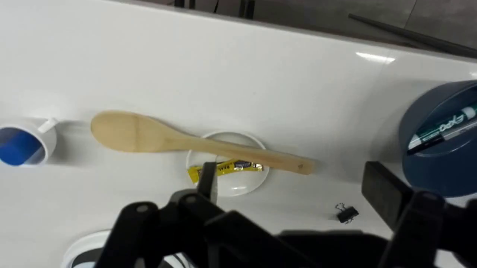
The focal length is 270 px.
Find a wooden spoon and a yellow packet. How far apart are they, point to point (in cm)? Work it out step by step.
Wooden spoon: at (128, 132), depth ~ 35.0 cm
Yellow packet: at (229, 166), depth ~ 39.5 cm
Offset in the image plane ~ 13.7 cm
Depth offset = 39.5 - 35.0 = 4.5 cm
Distance = sqrt(offset in the image plane**2 + depth offset**2) = sqrt(13.7**2 + 4.5**2) = 14.4 cm
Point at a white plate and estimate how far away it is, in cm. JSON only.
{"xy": [237, 183], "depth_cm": 42.0}
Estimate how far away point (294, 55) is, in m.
0.335
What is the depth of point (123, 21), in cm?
30.8
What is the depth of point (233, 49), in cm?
32.8
